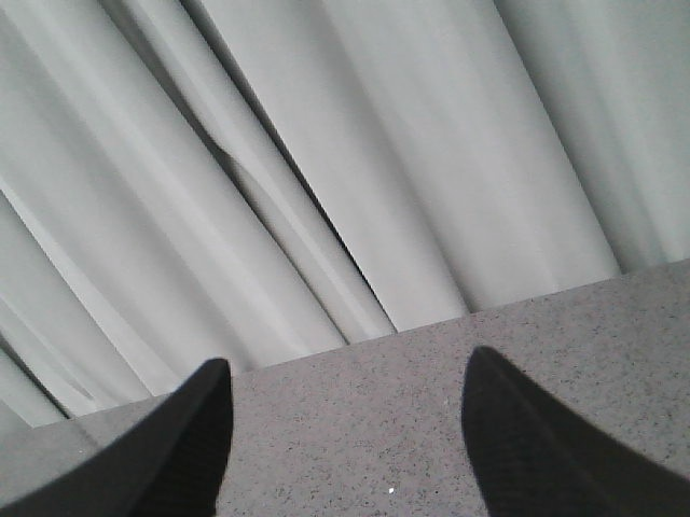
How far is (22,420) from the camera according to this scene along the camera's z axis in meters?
1.027

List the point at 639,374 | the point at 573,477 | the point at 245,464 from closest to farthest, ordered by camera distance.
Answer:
the point at 573,477 < the point at 639,374 < the point at 245,464

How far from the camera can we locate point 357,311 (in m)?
0.672

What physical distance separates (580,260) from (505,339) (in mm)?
115

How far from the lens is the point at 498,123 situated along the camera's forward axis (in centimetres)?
50.3

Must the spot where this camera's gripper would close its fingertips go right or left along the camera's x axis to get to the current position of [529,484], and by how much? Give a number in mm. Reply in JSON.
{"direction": "right", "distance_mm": 27}

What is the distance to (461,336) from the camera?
1.952ft

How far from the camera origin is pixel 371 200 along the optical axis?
1.908 feet

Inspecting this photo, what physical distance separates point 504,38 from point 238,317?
506mm

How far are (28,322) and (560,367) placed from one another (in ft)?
2.499

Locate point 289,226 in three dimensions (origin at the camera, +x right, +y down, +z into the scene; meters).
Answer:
(-0.073, -0.025, 0.641)

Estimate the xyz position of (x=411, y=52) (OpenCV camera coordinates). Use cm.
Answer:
(6.1, -19.1, 51.8)

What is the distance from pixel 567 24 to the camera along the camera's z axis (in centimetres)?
46.8

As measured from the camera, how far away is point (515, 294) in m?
0.607

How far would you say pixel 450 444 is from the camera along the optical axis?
47.4 centimetres

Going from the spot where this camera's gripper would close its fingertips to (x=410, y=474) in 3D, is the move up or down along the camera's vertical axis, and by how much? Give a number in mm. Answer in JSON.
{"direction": "down", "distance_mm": 168}

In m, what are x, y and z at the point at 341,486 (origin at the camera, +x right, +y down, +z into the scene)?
(-0.007, 0.224, 0.496)

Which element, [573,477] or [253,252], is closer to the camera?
[573,477]

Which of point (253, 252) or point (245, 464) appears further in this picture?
point (253, 252)

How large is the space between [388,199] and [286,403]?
11.22 inches

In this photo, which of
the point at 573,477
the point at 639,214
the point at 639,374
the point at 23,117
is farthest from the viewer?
the point at 23,117

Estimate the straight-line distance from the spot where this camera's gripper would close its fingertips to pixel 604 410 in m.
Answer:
0.381

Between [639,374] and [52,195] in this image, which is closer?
[639,374]

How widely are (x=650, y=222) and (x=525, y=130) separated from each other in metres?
0.162

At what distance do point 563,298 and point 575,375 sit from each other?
0.116m

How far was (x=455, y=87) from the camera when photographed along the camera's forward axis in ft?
1.669

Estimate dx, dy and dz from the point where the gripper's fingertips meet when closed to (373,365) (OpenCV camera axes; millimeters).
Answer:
(29, 110, 516)
